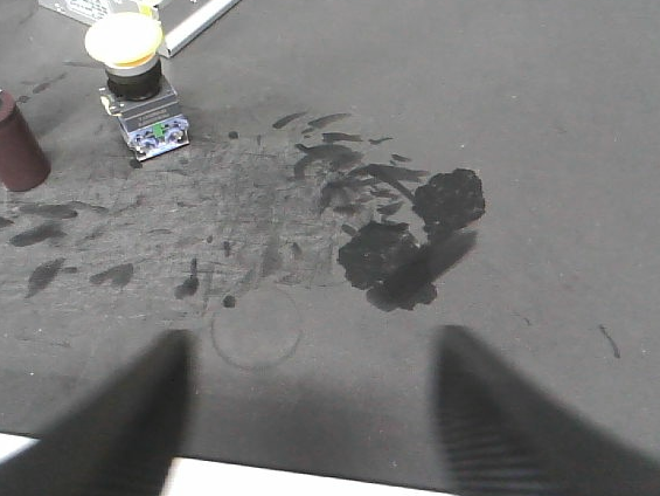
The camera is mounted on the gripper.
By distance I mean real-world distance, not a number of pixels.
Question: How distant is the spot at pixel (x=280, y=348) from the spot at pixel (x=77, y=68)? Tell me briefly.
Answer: ~0.257 m

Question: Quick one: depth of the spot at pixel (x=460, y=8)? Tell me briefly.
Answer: 0.442 m.

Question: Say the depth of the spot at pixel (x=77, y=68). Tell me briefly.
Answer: Estimated at 0.394 m.

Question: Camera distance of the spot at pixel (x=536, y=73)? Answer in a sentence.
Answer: That's 0.398 m.

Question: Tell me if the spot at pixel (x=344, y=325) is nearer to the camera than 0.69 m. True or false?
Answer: true

